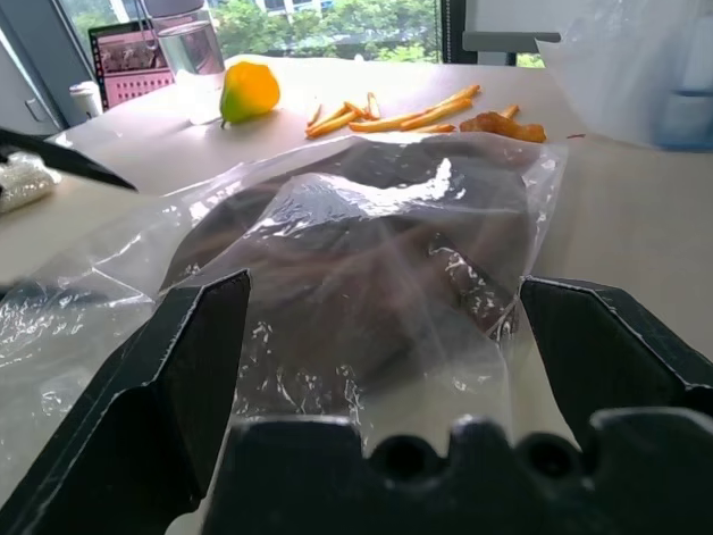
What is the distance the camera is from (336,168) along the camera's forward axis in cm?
28.2

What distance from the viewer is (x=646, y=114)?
0.29 metres

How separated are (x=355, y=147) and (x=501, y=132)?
111 millimetres

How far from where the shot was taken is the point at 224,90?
49.8 cm

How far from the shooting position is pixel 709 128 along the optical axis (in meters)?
0.28

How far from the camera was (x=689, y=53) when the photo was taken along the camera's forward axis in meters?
0.26

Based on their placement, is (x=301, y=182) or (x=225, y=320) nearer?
(x=225, y=320)

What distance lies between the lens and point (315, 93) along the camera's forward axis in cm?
54.2

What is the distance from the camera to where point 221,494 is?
0.146ft

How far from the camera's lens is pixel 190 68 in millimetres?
499

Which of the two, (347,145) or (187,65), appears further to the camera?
(187,65)

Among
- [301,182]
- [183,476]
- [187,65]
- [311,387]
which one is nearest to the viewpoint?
[183,476]

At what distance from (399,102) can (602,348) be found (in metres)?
0.43

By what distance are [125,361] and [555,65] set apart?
34.8 cm

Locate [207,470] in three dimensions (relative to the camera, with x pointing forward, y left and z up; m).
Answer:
(0.069, 0.023, -0.032)

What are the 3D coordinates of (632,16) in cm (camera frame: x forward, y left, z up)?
(27.5, -17.1, 15.6)

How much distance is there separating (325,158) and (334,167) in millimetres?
20
